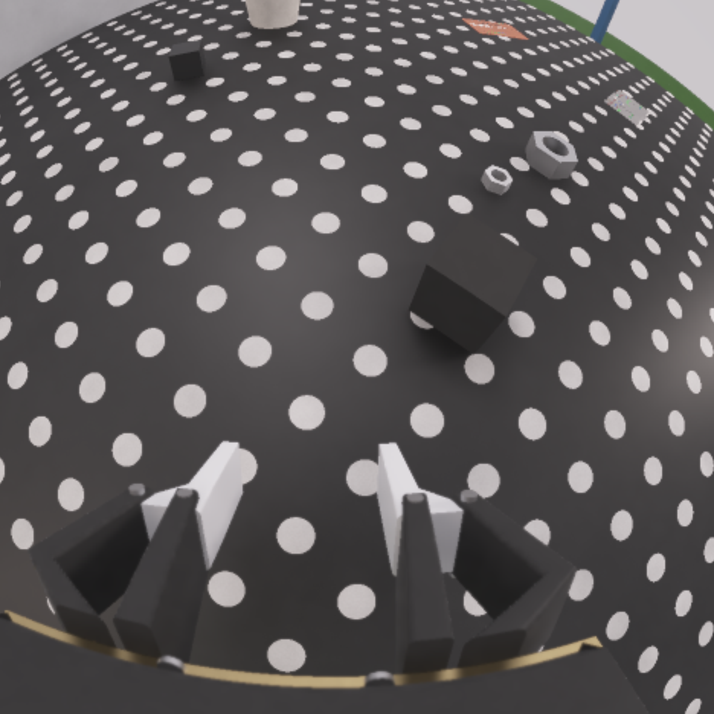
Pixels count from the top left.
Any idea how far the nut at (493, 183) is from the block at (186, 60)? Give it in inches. About 11.9 in, straight-line.
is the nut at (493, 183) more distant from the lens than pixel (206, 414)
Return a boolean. true
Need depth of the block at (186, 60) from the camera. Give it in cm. About 28.9 cm.
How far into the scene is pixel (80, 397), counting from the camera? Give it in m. About 0.187 m from the camera.
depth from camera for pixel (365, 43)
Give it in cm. About 35.5 cm from the camera.
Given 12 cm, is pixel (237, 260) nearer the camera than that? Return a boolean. false
